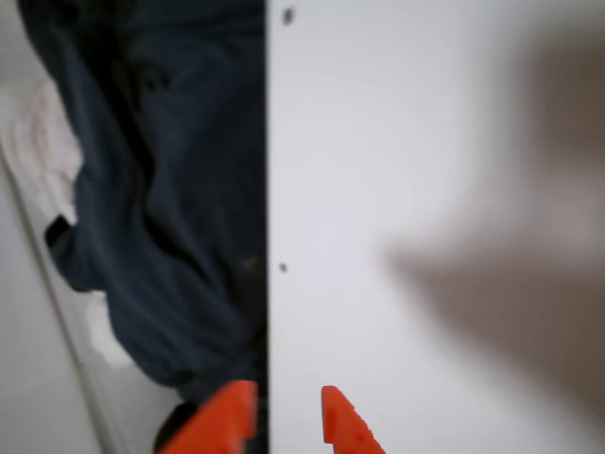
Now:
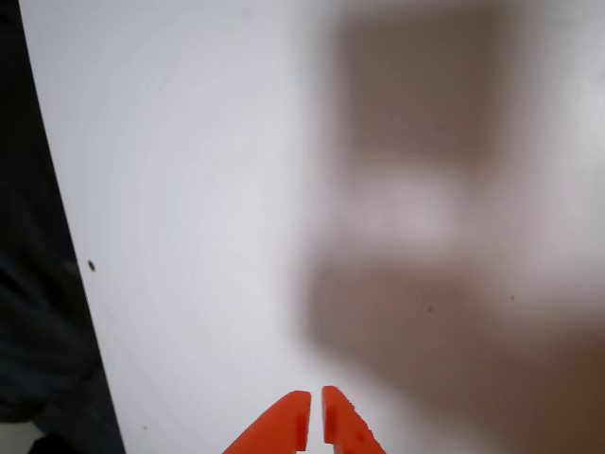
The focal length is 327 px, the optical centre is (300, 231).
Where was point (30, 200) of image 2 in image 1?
[228, 205]
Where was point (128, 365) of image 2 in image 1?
[297, 364]
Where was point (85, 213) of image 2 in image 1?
[289, 223]
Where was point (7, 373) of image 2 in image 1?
[175, 344]
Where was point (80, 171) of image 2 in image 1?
[295, 188]
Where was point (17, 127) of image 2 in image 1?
[228, 144]
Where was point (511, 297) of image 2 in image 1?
out of view
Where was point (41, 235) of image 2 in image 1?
[230, 234]
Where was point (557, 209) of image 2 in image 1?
out of view
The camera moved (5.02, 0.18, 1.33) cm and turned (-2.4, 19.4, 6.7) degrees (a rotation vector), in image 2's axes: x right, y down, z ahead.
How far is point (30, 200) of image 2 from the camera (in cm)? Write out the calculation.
In image 1: (228, 205)
Lens distortion: small
Corrected for the turn = (228, 205) rotated by (2.4, -19.4, -6.7) degrees = (93, 203)
Parallax in x = 93 - 30 = 63 px
Pixels from centre = 93 - 300 = -207 px
Depth = (focal length * move right - pixels from centre * move ahead) / parallax = (327 * 5.02 - (-207) * 1.33) / 63 = (1641.54 - (-275.31)) / 63 = 1916.85 / 63 = 30.4 cm
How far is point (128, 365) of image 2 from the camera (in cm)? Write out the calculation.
In image 1: (297, 364)
Lens distortion: small
Corrected for the turn = (297, 364) rotated by (2.4, -19.4, -6.7) degrees = (199, 361)
Parallax in x = 199 - 128 = 71 px
Pixels from centre = 199 - 300 = -101 px
Depth = (focal length * move right - pixels from centre * move ahead) / parallax = (327 * 5.02 - (-101) * 1.33) / 71 = (1641.54 - (-134.33)) / 71 = 1775.87 / 71 = 25.0 cm
